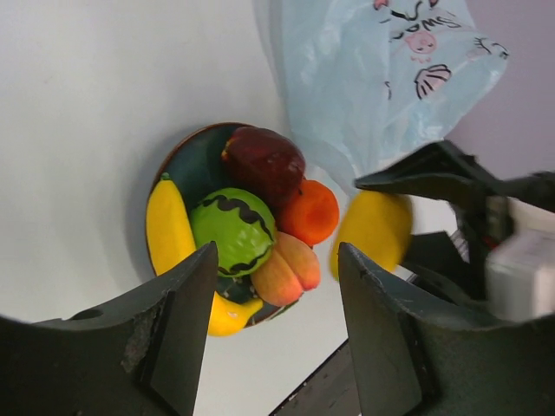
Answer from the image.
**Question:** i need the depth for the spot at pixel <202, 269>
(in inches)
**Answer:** about 5 in

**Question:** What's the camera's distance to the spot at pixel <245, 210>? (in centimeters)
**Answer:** about 29 cm

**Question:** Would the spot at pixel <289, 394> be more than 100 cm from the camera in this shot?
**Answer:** no

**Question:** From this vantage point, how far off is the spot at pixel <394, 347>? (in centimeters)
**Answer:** about 8 cm

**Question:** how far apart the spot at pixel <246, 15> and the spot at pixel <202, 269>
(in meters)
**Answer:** about 0.38 m

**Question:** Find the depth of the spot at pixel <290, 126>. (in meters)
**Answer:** about 0.45 m

